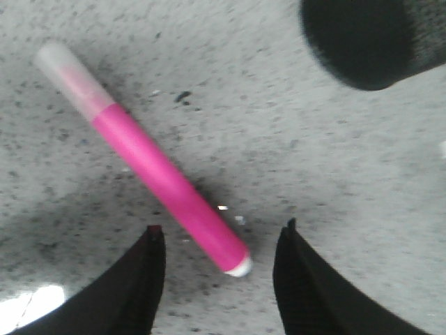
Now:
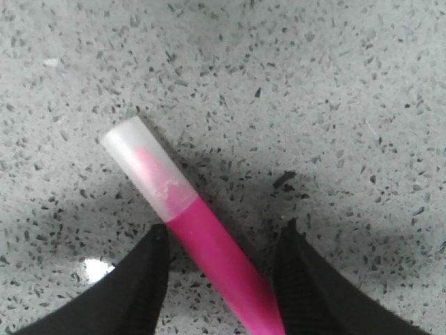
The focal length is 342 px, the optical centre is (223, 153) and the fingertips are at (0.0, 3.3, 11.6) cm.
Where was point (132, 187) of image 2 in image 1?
[61, 99]
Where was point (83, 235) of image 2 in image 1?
[20, 139]
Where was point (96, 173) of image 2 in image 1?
[30, 88]
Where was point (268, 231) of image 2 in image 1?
[173, 135]
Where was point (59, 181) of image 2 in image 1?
out of view
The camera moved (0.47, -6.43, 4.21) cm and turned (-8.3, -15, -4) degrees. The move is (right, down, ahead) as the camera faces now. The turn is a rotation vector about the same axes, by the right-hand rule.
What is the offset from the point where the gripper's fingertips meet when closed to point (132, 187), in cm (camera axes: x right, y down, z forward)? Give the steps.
In image 1: (61, 99)
Lens distortion: small
Without the rotation = (61, 99) rotated by (8.3, 15, 4) degrees = (163, 45)
Disparity in y = 45 - 187 = -142 px
Pixels from centre = 45 - 153 = -108 px
Depth = (focal length * move down - pixels from centre * move ahead) / disparity = (342 * (-6.43) - (-108) * 4.21) / (-142) = (-2199.06 - (-454.68)) / (-142) = -1744.38 / (-142) = 12.3 cm
Right of the camera = (x - centre x) * depth / focal length = (132 - 223) * 12.3 / 342 = -3.3 cm
Down from the camera = (y - centre y) * depth / focal length = (187 - 153) * 12.3 / 342 = 1.2 cm
Offset = (right, down, depth) - fingertips = (-3.3, 1.2, 12.3) - (0.0, 3.3, 11.6) = (-3.3, -2.1, 0.7) cm
Would the fingertips close on that exact spot? maybe
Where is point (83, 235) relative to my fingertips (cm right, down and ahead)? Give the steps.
In image 1: (20, 139)
Lens distortion: small
Without the rotation = (20, 139) rotated by (8.3, 15, 4) degrees = (127, 83)
Disparity in y = 83 - 235 = -152 px
Pixels from centre = 83 - 153 = -70 px
Depth = (focal length * move down - pixels from centre * move ahead) / disparity = (342 * (-6.43) - (-70) * 4.21) / (-152) = (-2199.06 - (-294.7)) / (-152) = -1904.36 / (-152) = 12.5 cm
Right of the camera = (x - centre x) * depth / focal length = (83 - 223) * 12.5 / 342 = -5.1 cm
Down from the camera = (y - centre y) * depth / focal length = (235 - 153) * 12.5 / 342 = 3.0 cm
Offset = (right, down, depth) - fingertips = (-5.1, 3.0, 12.5) - (0.0, 3.3, 11.6) = (-5.1, -0.3, 0.9) cm
Would the fingertips close on that exact spot? maybe
